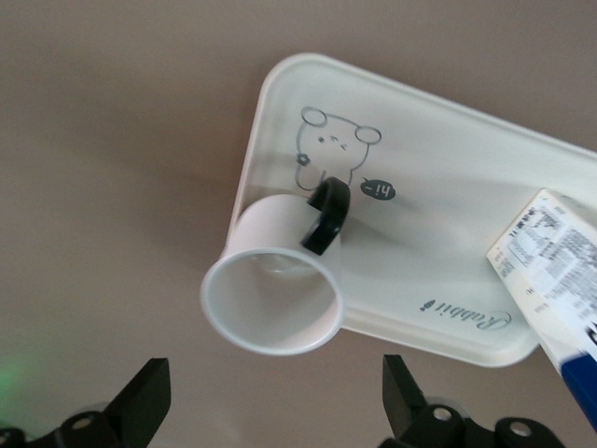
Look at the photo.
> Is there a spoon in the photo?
No, there isn't.
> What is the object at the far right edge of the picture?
It is a white and blue box with printed text on it.
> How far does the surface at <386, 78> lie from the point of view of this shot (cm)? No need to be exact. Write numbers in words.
twenty-four centimetres
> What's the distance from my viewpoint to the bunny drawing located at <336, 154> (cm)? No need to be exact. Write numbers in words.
twenty-seven centimetres
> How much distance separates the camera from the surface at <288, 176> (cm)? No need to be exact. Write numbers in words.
twenty-eight centimetres
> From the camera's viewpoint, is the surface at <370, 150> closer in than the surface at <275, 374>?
yes
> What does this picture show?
A white mug with a black handle and a white and blue box with printed text rest on a pale tray with a cartoon animal drawing, with black gripper fingers at the bottom edge.
